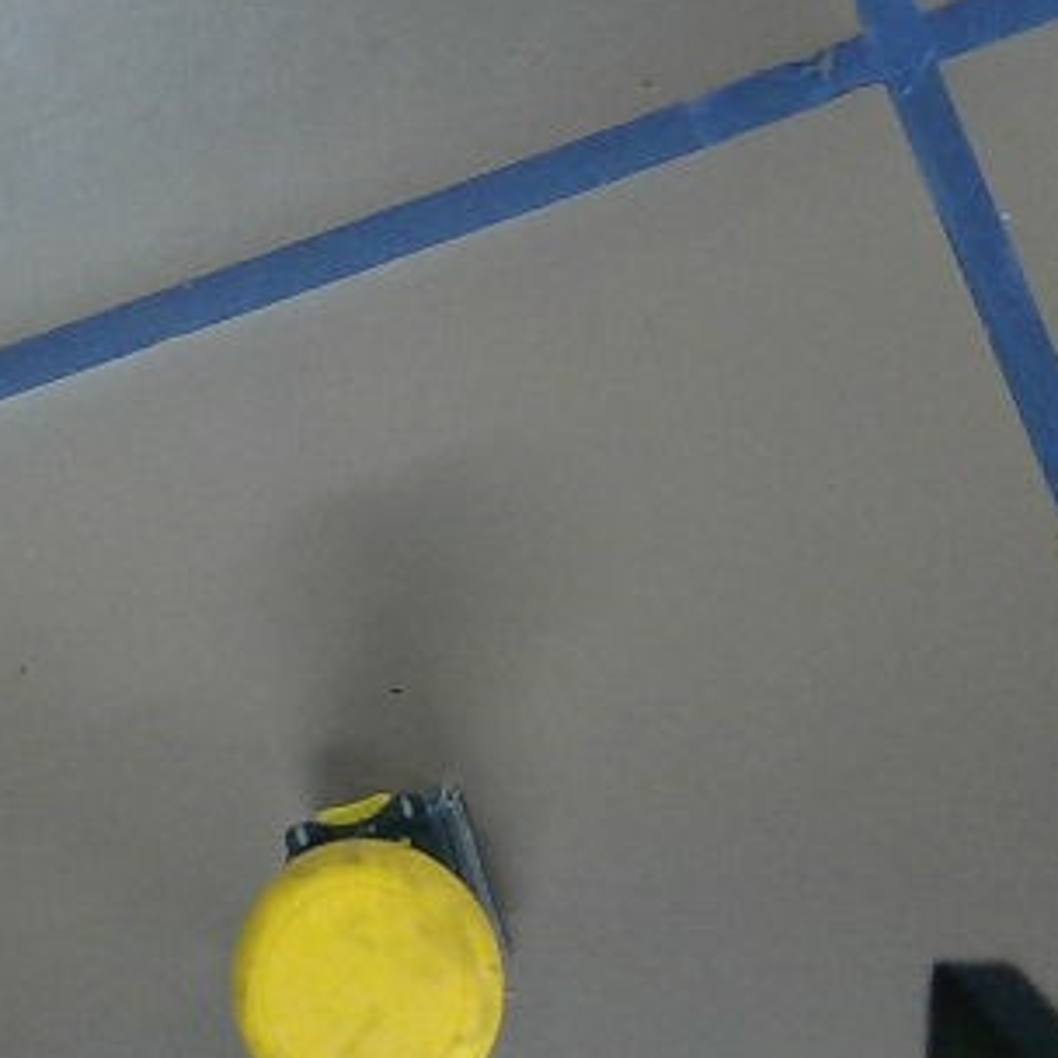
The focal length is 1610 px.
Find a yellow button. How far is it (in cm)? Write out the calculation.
Position in the image: (363, 976)
Endpoints: (234, 983), (502, 983)
Apparent span = 502 − 234 = 268 px
Real span ≈ 3.8 cm
Distance from the camera = focal length × real span / apparent span = 1610 × 3.8 / 268 = 22.8 cm
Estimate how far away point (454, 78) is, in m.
0.316
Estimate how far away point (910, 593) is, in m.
0.291
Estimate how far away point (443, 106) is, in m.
0.315
